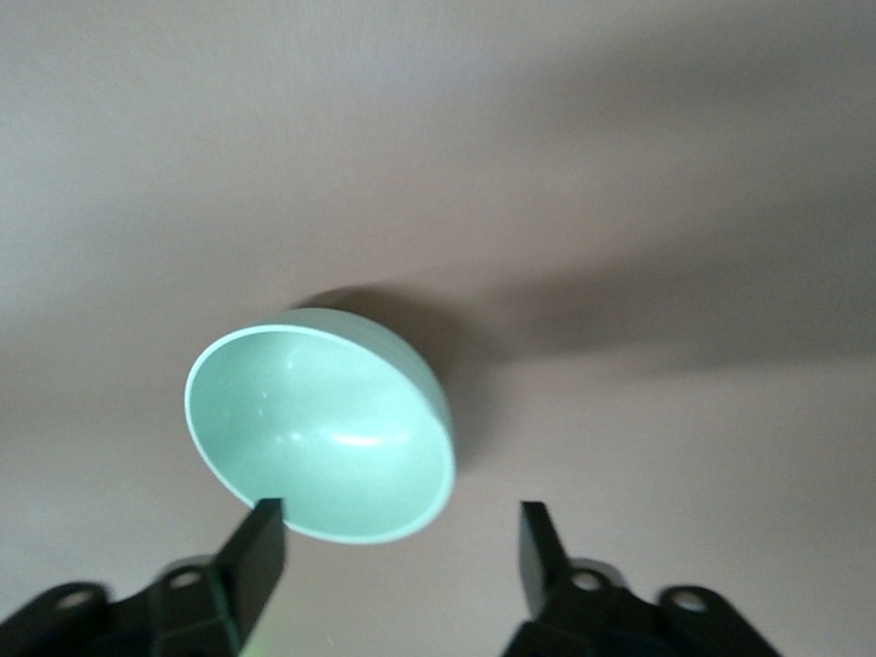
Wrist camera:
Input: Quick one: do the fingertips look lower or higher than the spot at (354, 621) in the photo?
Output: In the photo, the fingertips appear higher than the spot at (354, 621).
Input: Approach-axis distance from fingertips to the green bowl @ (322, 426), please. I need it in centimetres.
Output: 13 centimetres from the fingertips.
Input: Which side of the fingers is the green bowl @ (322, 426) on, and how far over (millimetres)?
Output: Close to 54 millimetres left.
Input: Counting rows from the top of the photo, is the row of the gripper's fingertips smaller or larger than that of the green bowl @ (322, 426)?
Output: The row number is larger for the gripper's fingertips.
